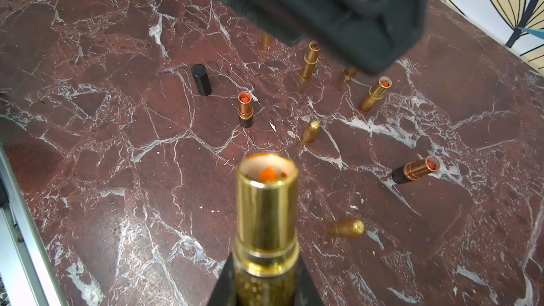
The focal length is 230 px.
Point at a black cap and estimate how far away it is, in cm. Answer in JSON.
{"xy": [200, 75], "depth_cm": 30.9}
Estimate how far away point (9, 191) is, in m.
0.29
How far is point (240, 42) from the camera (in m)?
0.39
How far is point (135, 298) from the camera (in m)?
0.25
